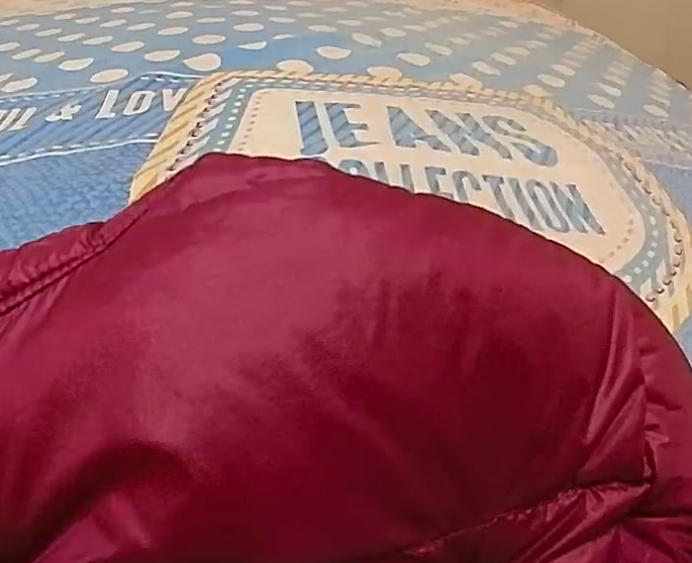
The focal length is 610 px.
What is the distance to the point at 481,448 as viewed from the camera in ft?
0.324

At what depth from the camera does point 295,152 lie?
33.3cm

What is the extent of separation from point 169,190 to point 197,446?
4.5 centimetres

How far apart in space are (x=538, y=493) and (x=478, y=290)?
0.039 meters

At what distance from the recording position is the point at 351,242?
3.83 inches

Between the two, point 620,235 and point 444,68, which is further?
point 444,68

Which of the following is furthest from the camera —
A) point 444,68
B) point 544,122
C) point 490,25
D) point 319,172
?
point 490,25

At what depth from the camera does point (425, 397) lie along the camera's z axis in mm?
95

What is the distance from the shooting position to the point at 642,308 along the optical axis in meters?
0.121

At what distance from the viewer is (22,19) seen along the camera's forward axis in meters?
0.663

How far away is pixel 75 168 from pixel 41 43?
358mm

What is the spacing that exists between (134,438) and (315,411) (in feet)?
0.088

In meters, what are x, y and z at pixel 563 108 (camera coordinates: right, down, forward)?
(0.191, -0.153, 0.491)

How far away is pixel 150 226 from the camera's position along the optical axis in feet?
0.319

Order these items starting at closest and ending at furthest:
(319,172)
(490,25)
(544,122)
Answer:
1. (319,172)
2. (544,122)
3. (490,25)

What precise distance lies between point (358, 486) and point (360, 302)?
0.092 ft

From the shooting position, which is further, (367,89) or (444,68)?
(444,68)

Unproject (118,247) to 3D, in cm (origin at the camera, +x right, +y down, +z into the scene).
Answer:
(-3.7, -0.6, 9.6)

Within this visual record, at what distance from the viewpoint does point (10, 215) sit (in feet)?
0.849

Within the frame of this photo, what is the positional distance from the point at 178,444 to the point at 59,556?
0.096 feet

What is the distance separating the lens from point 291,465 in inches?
3.39

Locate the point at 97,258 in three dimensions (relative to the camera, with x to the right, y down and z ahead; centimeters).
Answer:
(-4.1, -0.5, 9.6)

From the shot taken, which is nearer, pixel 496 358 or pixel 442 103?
pixel 496 358
